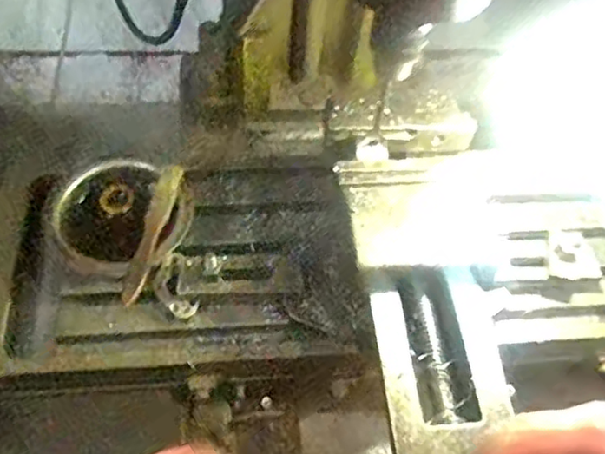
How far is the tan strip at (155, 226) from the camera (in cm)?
59.7
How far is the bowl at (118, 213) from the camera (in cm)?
62.0
